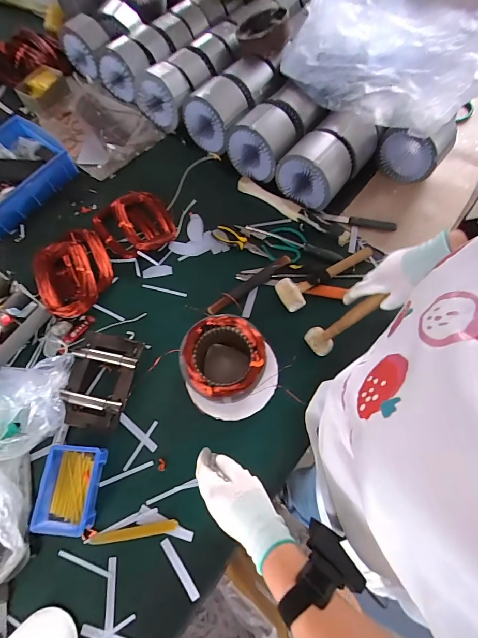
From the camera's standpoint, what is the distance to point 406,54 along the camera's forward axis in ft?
2.492

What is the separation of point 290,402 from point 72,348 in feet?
1.603

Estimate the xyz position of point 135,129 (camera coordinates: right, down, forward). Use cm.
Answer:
(-31.1, -56.6, 100.4)

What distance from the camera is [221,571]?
0.620 metres

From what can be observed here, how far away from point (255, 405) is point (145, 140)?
32.26 inches

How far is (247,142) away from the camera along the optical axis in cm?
84.8

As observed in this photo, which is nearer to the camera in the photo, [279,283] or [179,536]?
[179,536]

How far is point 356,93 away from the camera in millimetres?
778

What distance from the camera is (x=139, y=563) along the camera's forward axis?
2.047 ft

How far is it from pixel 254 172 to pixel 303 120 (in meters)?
0.175

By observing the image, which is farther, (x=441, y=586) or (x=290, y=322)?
(x=290, y=322)

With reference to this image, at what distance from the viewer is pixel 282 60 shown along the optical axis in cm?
87.7

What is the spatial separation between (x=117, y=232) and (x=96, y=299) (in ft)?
0.627

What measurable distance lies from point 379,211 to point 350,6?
1.479 feet

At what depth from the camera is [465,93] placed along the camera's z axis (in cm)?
71.7

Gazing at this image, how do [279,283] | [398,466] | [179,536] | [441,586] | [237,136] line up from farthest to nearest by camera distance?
[237,136] → [279,283] → [179,536] → [398,466] → [441,586]

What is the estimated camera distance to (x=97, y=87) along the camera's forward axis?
107.4 cm

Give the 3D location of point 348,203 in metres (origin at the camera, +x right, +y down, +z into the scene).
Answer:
(0.298, -0.315, 0.915)

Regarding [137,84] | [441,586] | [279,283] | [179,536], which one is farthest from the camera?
[137,84]

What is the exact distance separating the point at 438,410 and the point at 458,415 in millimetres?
13

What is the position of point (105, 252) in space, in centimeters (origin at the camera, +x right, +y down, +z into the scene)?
(-33.3, -16.5, 83.9)

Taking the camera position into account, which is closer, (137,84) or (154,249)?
(154,249)

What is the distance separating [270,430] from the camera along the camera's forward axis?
2.268ft
